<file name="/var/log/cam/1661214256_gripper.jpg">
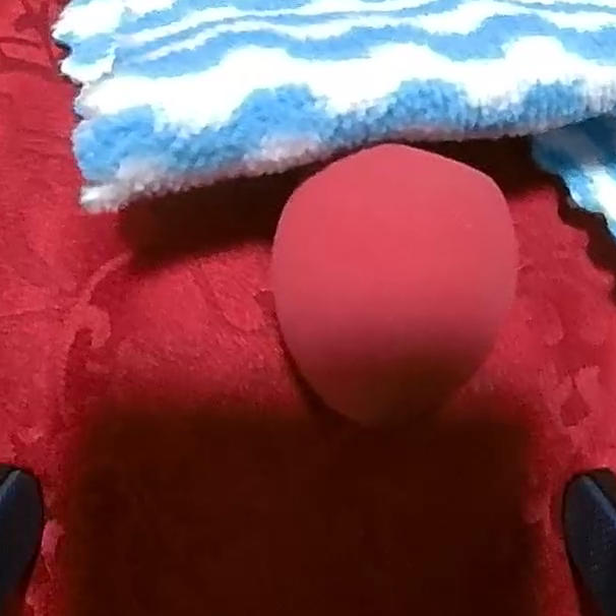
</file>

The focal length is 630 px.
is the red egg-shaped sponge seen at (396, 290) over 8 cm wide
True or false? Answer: False.
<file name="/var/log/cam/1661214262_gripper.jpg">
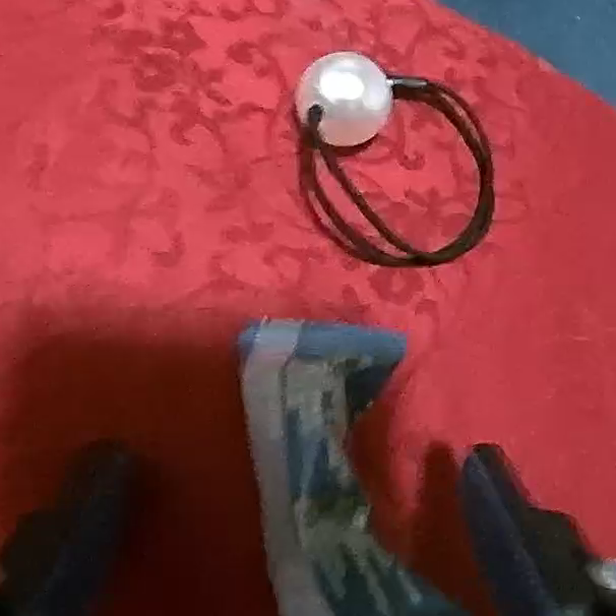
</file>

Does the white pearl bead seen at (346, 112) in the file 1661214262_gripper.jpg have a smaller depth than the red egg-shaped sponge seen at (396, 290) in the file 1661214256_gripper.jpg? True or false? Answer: False.
